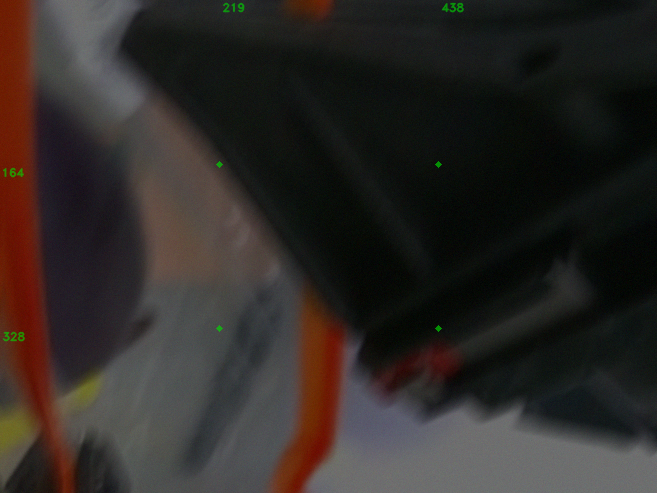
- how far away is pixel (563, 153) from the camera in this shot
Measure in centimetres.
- Roughly 17.1 cm.
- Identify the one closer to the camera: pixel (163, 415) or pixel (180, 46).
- I'd say pixel (180, 46).
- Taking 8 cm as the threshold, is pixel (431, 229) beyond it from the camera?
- Yes
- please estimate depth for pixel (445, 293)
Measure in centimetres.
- Close to 18.4 cm.
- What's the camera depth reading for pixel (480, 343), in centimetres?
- It's 17.8 cm away.
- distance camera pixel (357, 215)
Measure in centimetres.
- Roughly 19.3 cm from the viewpoint.
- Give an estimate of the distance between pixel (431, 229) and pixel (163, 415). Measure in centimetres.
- It comes to 45.8 cm.
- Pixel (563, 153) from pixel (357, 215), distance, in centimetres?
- Looks like 4.2 cm.
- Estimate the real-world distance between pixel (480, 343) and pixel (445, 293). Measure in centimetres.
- Around 1.2 cm, point to point.
